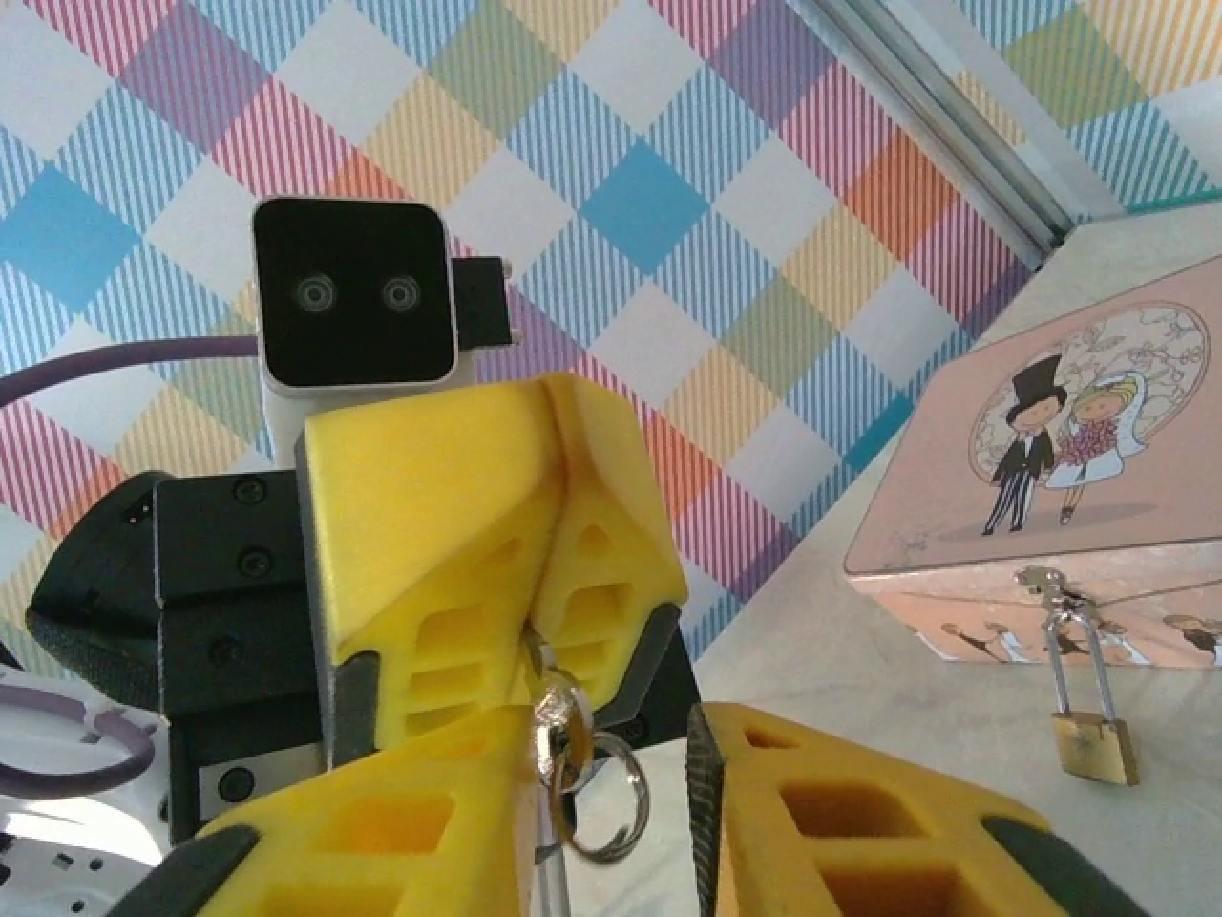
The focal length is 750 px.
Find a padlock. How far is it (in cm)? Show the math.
Location: (1093, 740)
Opposite edges: (1056, 612), (1104, 781)
Size in pixels = sqrt((1104 - 1056)^2 + (781 - 612)^2) = 176 px
True size: about 7.2 cm
Distance = focal length * true size / size in pixels = 750 * 7.2 / 176 = 30.7 cm
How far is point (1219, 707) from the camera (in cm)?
30.8
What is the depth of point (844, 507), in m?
0.651
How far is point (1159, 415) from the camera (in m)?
0.320
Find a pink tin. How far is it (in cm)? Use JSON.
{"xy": [1062, 447], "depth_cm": 35.5}
